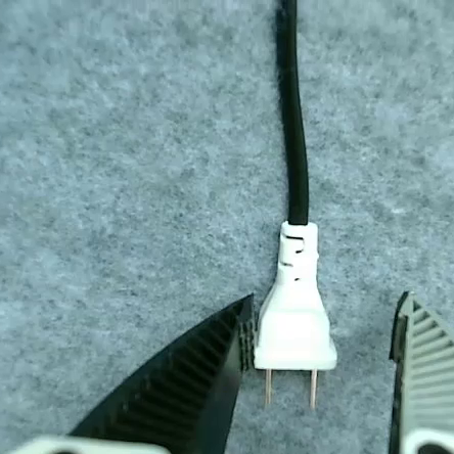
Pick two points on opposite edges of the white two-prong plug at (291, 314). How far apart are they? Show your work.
True size ≈ 1.8 cm
Endpoints: (260, 313), (327, 316)
Size in pixels = √((327 - 260)² + (316 - 313)²) = 67 px
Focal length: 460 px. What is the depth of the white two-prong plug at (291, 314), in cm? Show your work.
Depth = focal length × true size / size in pixels = 460 × 1.8 / 67 = 12.4 cm
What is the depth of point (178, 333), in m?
0.133
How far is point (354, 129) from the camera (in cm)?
11.4
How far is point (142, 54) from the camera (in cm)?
10.8
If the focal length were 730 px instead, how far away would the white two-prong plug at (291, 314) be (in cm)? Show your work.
Depth = focal length × true size / size in pixels = 730 × 1.8 / 67 = 19.6 cm
